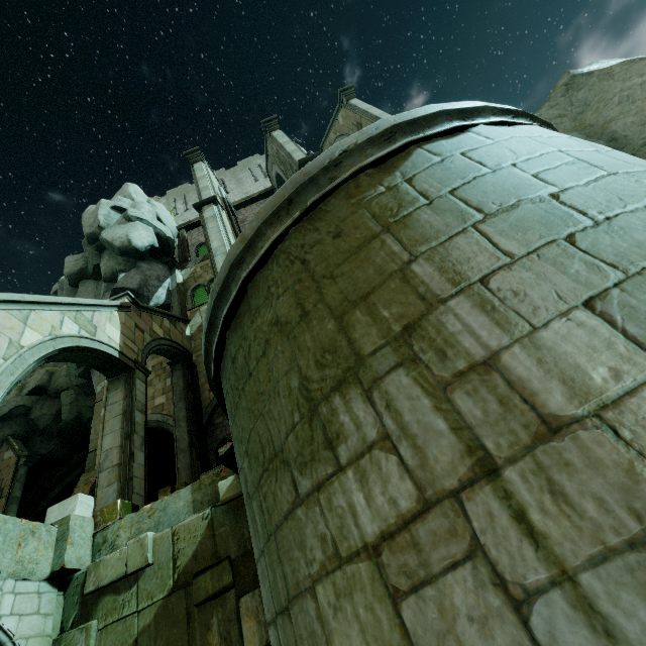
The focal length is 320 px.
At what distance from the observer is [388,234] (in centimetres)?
222

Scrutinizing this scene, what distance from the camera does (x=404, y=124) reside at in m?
2.86

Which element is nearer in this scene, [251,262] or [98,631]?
[251,262]

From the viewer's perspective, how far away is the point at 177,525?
209 inches

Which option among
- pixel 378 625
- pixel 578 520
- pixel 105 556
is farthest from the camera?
pixel 105 556

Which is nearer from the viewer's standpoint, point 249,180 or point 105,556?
point 105,556

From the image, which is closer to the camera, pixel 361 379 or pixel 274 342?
pixel 361 379

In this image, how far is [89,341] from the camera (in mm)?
8273

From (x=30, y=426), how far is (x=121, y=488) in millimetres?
21653

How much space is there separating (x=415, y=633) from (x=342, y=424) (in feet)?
2.92

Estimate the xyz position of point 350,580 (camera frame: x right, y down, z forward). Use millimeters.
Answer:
(131, 1216, 1522)

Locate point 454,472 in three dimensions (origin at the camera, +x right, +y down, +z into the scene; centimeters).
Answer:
(56, 64, 137)

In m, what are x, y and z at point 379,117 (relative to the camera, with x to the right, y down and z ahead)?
(2.52, -9.24, 14.53)

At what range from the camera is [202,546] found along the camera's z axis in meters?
5.04

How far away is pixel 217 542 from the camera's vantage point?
16.5ft

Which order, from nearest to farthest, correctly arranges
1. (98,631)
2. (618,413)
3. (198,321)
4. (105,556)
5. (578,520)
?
(578,520) < (618,413) < (98,631) < (105,556) < (198,321)

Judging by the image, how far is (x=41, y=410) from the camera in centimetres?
2248

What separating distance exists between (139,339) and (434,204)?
36.6ft

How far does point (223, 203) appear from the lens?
16.2 meters

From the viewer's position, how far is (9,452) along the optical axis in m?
20.5

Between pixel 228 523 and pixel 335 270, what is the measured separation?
4.83 m

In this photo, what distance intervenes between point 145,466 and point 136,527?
2.90 meters

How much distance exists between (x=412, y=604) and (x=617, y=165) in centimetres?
293
